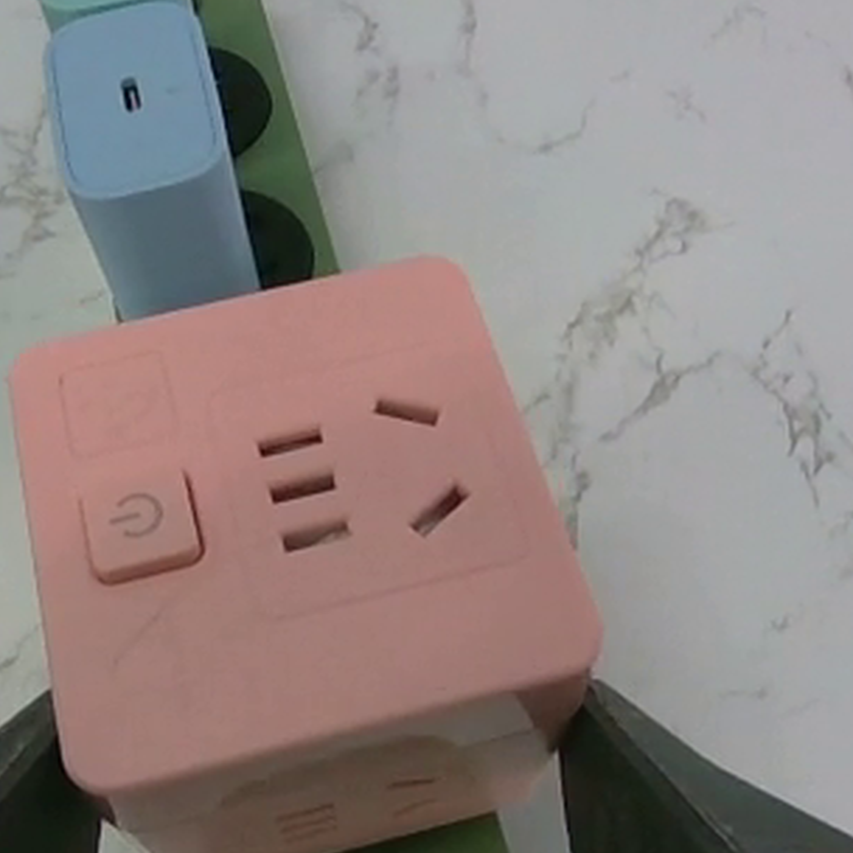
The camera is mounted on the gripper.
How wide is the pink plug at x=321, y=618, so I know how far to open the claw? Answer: 57 millimeters.
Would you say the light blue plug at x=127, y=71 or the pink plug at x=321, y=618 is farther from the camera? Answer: The light blue plug.
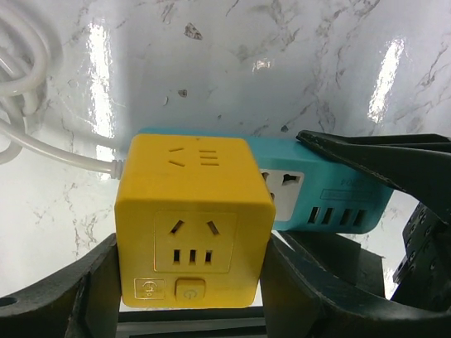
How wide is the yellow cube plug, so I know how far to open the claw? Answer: 58 millimeters.
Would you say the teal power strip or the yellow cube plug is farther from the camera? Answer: The teal power strip.
